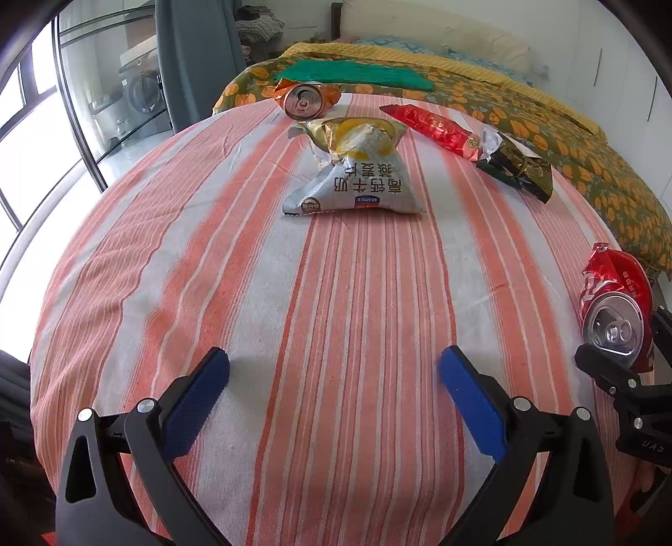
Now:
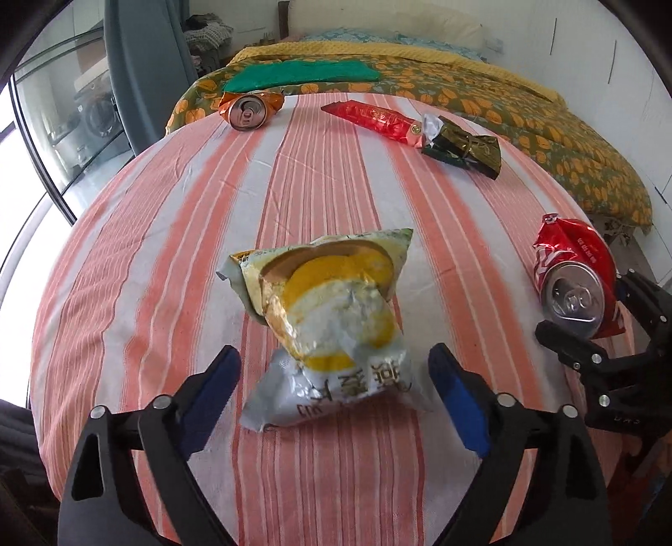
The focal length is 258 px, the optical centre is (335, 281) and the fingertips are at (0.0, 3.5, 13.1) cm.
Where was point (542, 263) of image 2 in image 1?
[589, 291]
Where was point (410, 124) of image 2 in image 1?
[468, 136]
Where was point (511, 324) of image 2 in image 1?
[555, 346]
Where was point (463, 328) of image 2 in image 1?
[513, 346]
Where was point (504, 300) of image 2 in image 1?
[550, 322]
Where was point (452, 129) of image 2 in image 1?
[510, 146]
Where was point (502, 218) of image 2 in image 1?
[550, 242]
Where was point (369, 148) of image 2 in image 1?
[425, 153]
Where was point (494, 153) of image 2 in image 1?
[546, 176]
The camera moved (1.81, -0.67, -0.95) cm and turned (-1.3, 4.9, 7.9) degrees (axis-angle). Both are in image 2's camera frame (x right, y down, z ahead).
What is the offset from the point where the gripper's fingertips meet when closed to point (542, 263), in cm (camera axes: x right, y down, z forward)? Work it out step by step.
In image 1: (589, 291)
Lens distortion: too large to triangulate
Estimated depth ≈ 13.0 cm
Right of the camera ≈ 13.8 cm
Down from the camera ≈ -1.2 cm
From the fingertips = (right, down, depth) − fingertips = (13.8, -1.2, 13.0) − (0.0, 3.5, 13.1) = (13.8, -4.7, -0.1) cm
Between the fingers? no
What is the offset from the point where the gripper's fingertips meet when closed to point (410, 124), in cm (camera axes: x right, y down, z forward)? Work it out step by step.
In image 1: (468, 136)
Lens distortion: too large to triangulate
Estimated depth ≈ 23.2 cm
Right of the camera ≈ 8.2 cm
Down from the camera ≈ -16.9 cm
From the fingertips = (right, down, depth) − fingertips = (8.2, -16.9, 23.2) − (0.0, 3.5, 13.1) = (8.2, -20.4, 10.1) cm
Between the fingers? no
